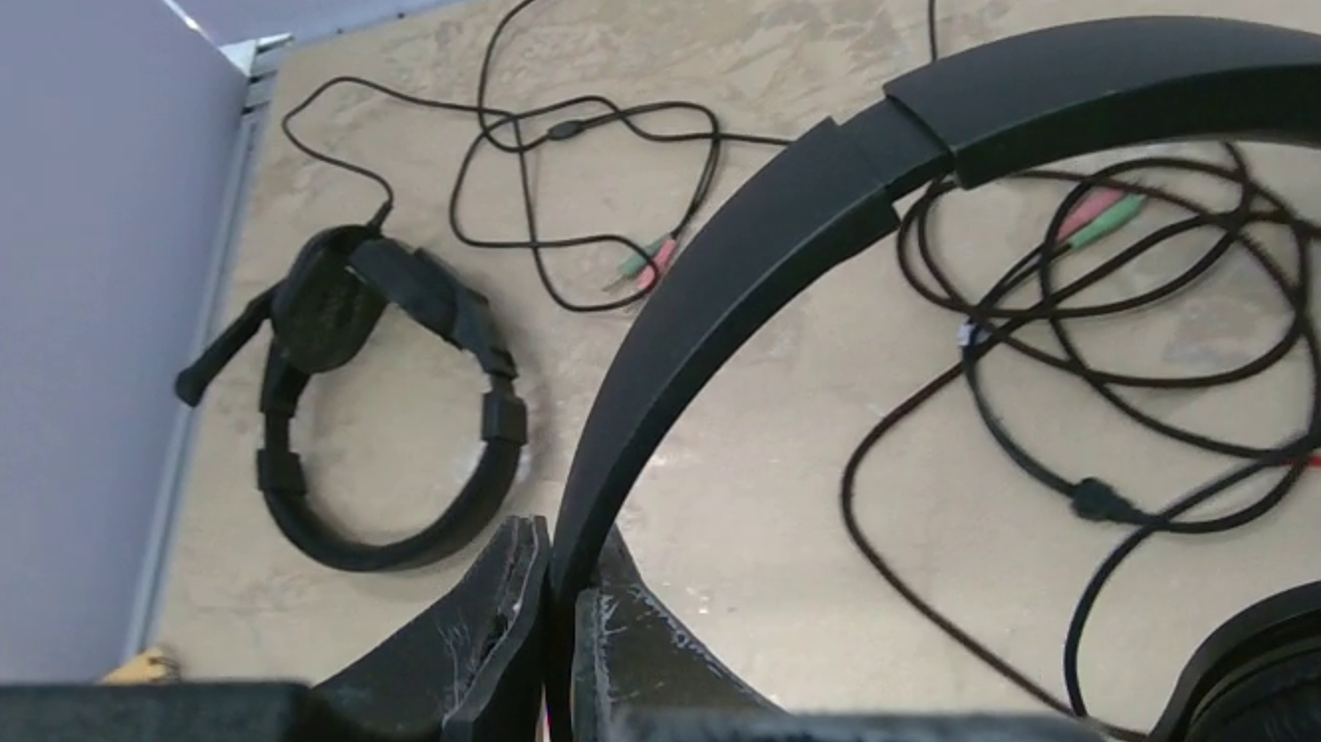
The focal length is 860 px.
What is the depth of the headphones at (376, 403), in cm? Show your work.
True size ≈ 16.7 cm
Edges: (270, 513), (482, 295)
Size in pixels = √((482 - 270)² + (513 - 295)²) = 304 px
Depth = focal length · true size / size in pixels = 860 · 16.7 / 304 = 47.2 cm
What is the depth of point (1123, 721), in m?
0.322
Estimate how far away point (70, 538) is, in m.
0.526
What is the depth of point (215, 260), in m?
0.632
